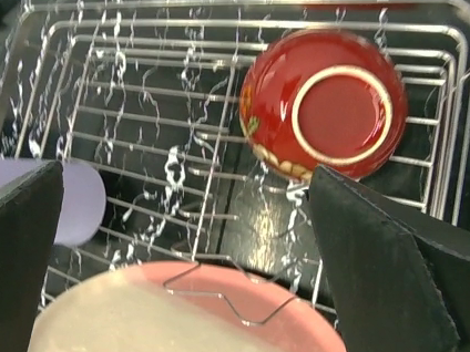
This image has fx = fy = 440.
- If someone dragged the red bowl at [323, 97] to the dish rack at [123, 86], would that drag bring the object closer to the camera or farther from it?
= farther
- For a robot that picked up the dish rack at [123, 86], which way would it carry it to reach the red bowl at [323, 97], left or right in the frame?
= right
